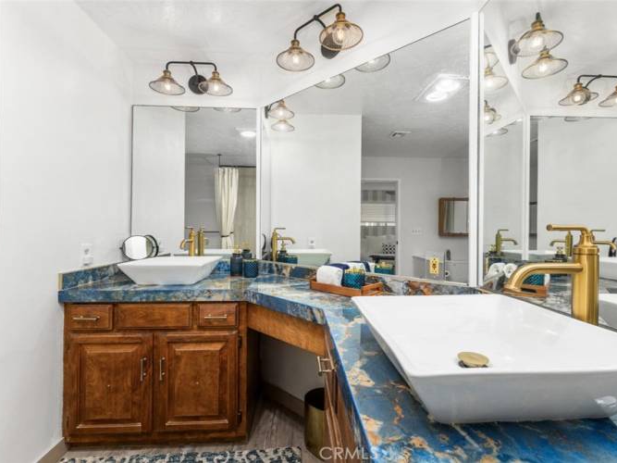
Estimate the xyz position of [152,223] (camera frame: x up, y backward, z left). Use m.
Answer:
(0.06, -2.33, 1.19)

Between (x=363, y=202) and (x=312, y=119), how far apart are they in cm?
69

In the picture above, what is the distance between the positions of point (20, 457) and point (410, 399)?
1917mm

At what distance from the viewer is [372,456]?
42 cm

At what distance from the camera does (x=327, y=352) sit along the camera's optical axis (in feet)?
3.68

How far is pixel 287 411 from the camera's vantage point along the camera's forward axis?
2.05 metres

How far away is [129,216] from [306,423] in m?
1.90

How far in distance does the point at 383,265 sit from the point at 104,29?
2303 millimetres

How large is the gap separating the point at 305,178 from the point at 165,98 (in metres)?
1.28

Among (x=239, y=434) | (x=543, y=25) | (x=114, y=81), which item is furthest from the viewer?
(x=114, y=81)

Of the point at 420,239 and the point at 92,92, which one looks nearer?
the point at 420,239

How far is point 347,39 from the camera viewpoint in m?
1.59

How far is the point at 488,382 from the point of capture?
44 cm

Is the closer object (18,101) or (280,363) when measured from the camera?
(18,101)

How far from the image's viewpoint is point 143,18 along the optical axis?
6.09 feet

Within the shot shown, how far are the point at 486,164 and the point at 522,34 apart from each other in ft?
1.60

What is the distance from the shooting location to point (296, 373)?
2.08 metres

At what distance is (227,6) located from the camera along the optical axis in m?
1.72

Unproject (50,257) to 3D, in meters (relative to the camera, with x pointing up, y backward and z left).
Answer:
(-0.14, -1.60, 1.34)

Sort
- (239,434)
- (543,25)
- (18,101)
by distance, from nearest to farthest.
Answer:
(543,25)
(18,101)
(239,434)

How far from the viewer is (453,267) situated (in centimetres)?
138

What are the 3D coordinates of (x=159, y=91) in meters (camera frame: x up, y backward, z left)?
(1.04, -2.25, 1.10)
